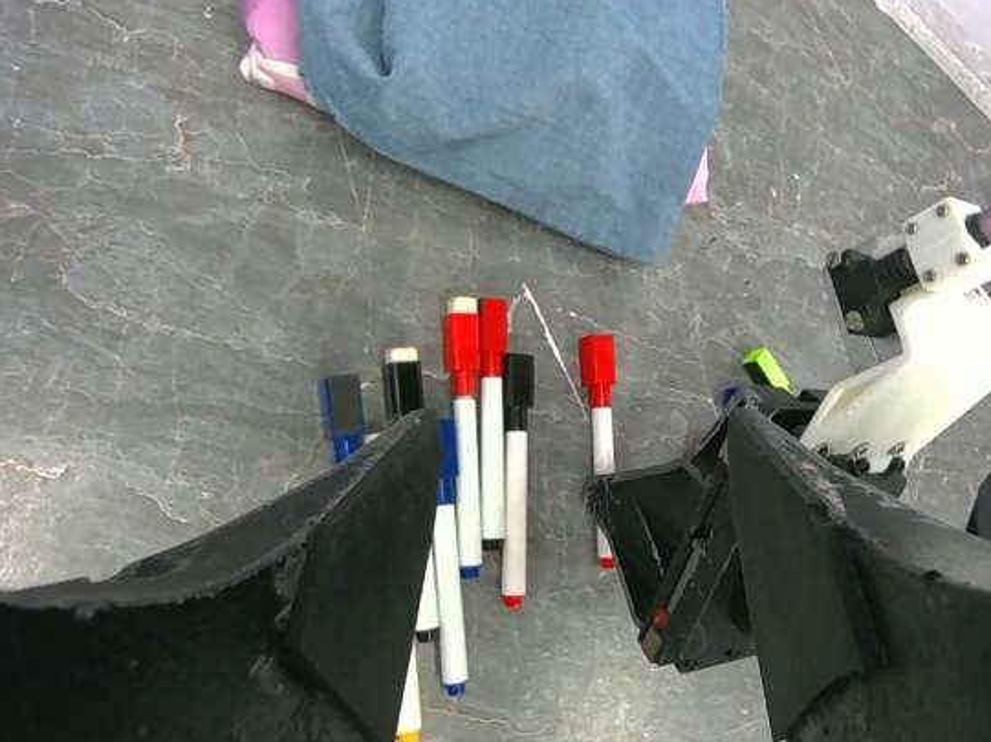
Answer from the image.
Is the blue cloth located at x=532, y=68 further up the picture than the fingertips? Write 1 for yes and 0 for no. 1.
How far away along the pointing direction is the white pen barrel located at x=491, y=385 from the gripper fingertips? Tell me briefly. 3.7 inches ahead.
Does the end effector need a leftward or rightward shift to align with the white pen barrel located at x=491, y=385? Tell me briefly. Left, that's it.
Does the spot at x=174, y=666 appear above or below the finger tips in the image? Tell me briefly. In the image, the spot at x=174, y=666 is below the finger tips.
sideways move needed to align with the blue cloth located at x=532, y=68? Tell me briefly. Estimate: 0.8 inches left.
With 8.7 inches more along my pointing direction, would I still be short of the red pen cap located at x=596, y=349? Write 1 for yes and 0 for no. 0
